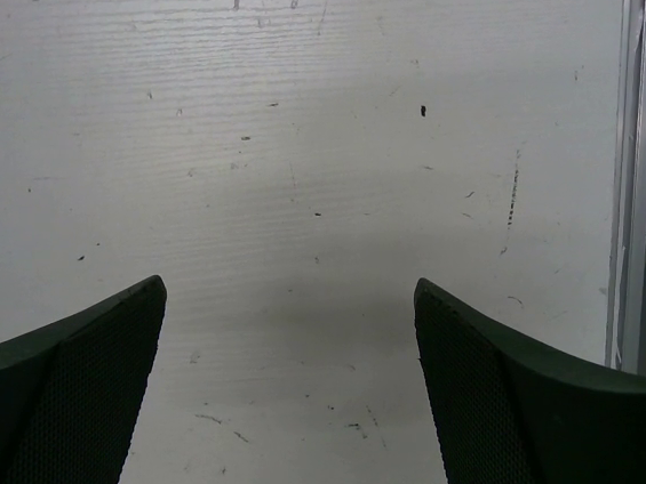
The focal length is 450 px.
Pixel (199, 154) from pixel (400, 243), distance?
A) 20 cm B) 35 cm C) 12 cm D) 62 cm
C)
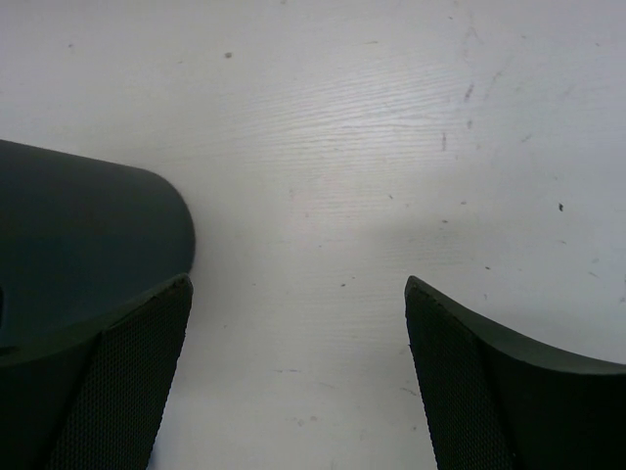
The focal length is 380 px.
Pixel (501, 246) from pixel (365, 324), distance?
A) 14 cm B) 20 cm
A)
